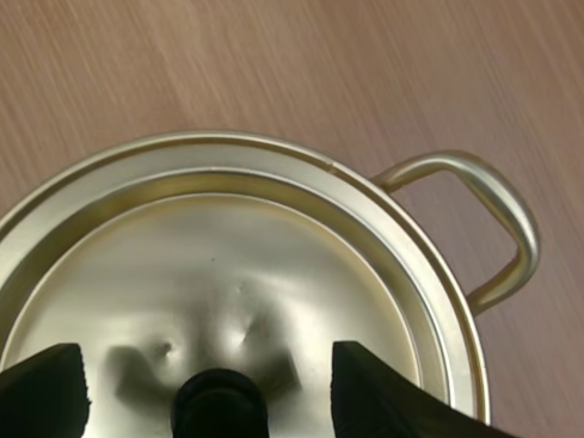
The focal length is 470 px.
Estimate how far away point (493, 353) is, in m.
0.22
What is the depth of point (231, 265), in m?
0.15
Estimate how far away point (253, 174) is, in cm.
15.3
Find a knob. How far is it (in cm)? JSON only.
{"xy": [220, 426], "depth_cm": 11.4}
